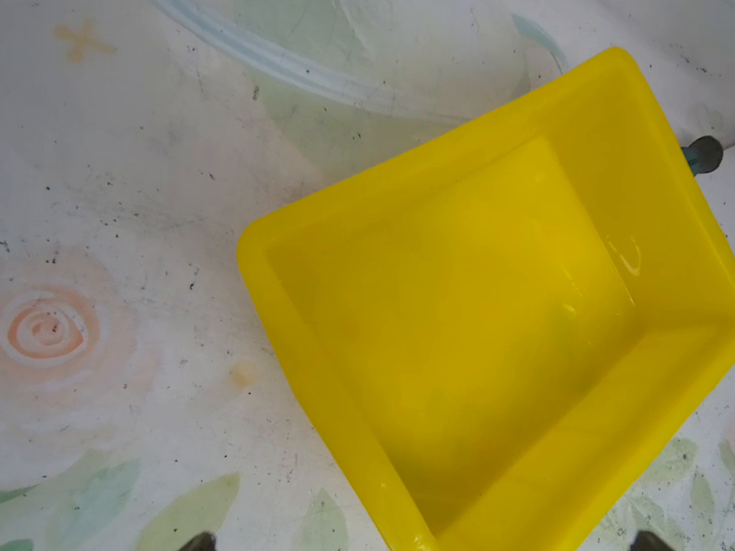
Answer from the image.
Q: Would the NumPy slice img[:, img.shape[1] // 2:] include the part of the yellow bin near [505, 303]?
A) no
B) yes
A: B
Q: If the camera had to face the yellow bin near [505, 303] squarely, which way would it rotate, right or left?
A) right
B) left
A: A
